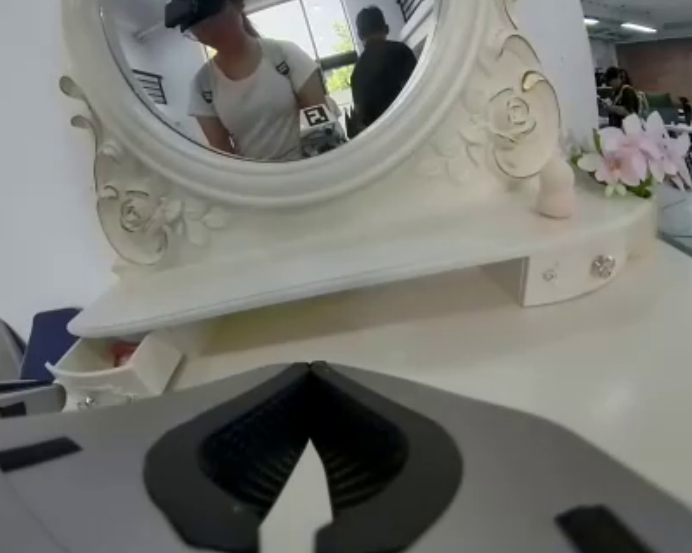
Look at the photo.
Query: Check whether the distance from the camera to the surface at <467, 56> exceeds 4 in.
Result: Yes
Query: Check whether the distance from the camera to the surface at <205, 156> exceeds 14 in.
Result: No
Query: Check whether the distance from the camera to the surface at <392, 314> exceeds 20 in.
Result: No
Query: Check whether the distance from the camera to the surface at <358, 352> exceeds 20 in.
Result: No
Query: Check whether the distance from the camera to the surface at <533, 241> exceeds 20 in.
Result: No
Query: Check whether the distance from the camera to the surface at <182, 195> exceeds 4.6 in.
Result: Yes
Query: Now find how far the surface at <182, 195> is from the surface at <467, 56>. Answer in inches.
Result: 14.9
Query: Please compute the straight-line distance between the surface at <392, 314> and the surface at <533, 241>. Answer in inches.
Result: 6.5
